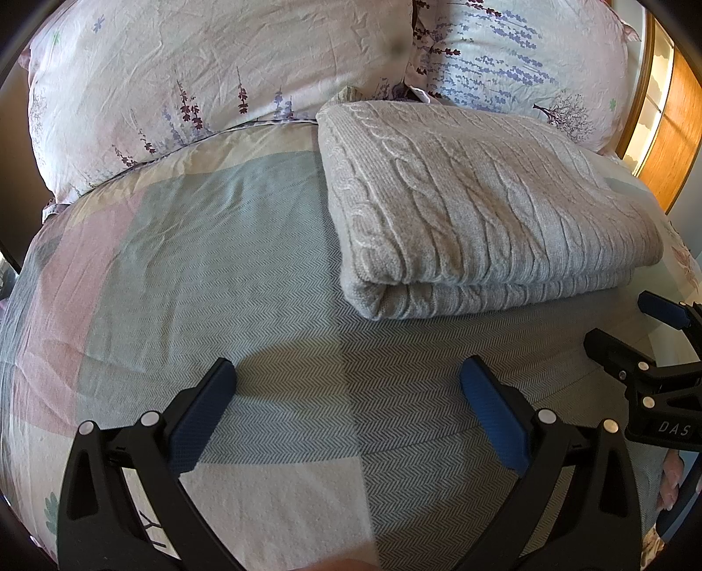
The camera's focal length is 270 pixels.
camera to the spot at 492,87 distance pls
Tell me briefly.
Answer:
The camera is separated from the spot at 492,87 by 0.222m.
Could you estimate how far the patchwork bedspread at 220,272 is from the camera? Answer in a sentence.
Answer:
The picture puts the patchwork bedspread at 220,272 at a depth of 0.141m.
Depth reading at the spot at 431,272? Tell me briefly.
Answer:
The spot at 431,272 sits 0.098m from the camera.
